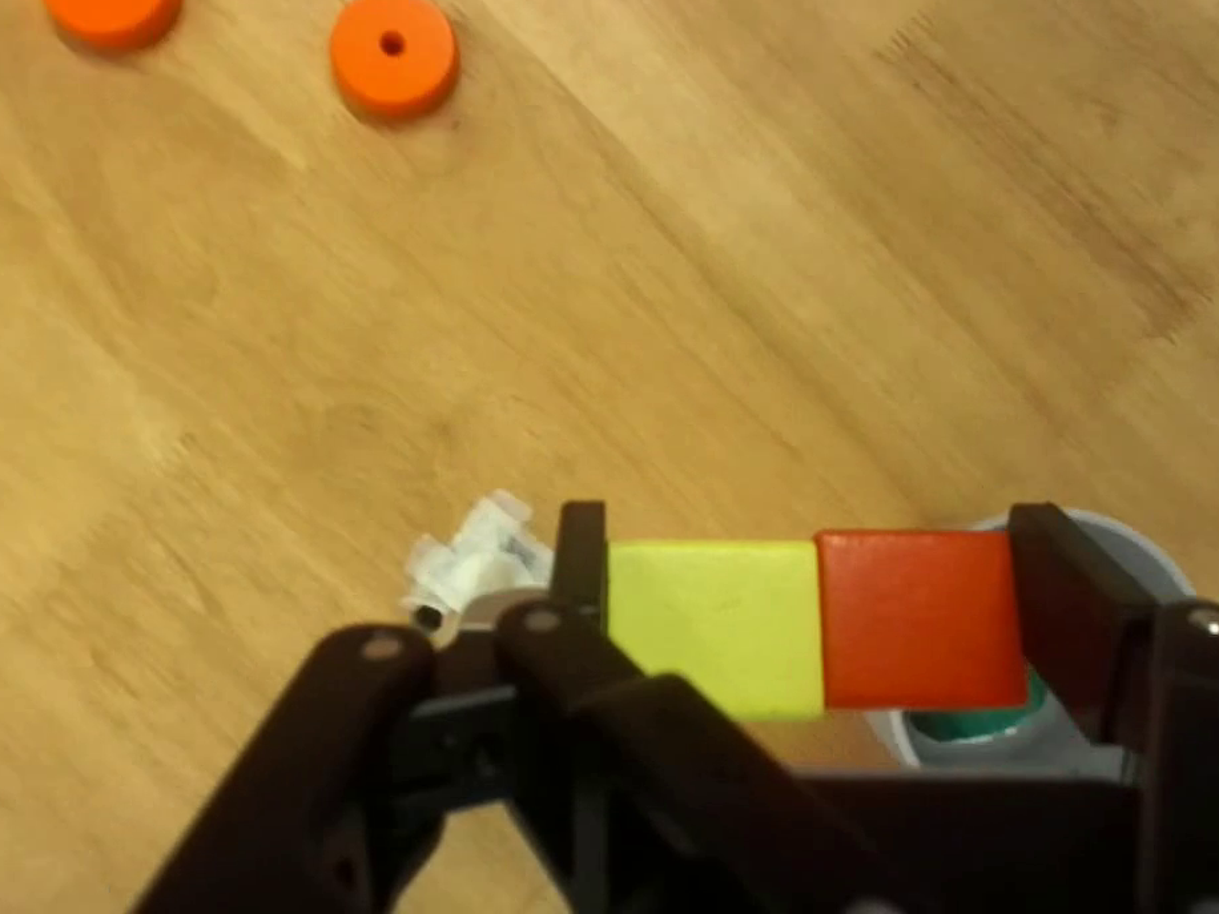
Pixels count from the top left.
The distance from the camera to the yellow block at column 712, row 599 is 6.3 in.
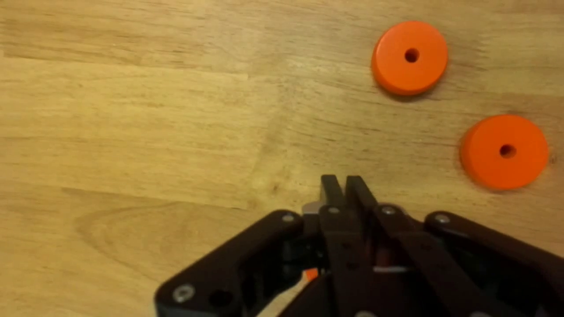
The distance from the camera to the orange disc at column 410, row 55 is 6.5 in.
